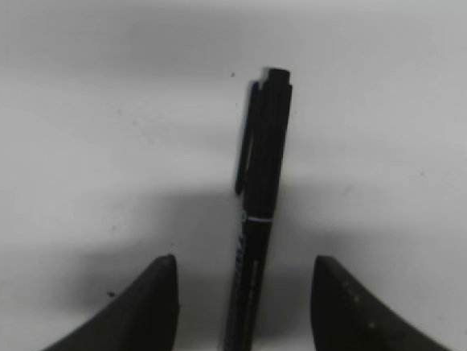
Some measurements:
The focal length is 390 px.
What move in the plane normal to the approach direction makes the tool tip face the black pen @ x=260, y=218 head-on? [m] Answer in JSON. Positive means right and down. -> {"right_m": 0.005, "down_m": -0.016}
fingertips to the black pen @ x=260, y=218, forward component along the tool axis only? [m] Answer in JSON. -> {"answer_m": 0.019}
